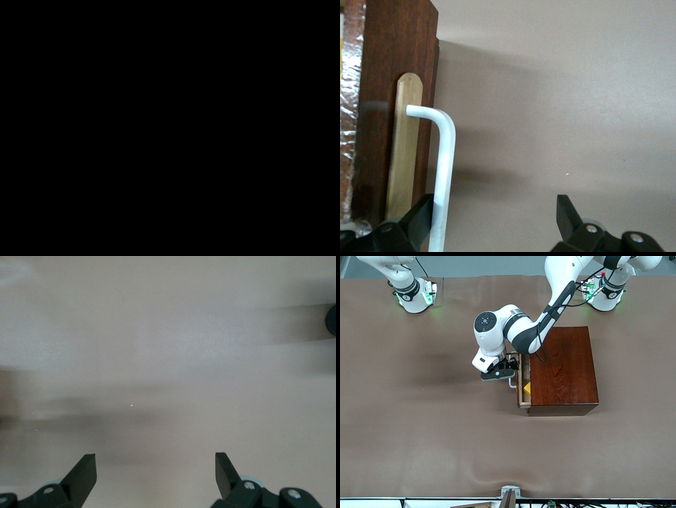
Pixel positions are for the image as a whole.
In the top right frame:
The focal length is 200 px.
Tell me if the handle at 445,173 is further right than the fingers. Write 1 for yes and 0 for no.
0
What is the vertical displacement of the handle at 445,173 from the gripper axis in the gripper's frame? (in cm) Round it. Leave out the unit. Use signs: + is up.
3
